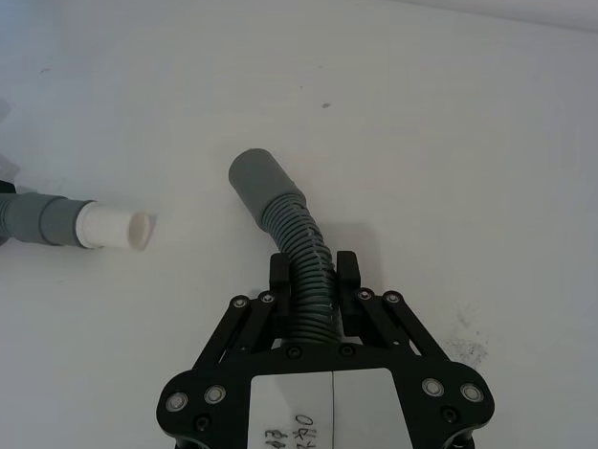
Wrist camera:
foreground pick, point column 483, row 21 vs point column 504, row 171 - point column 504, row 171
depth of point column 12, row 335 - 18.1 cm
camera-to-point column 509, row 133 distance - 21.6 cm
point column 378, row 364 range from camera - 11.0 cm
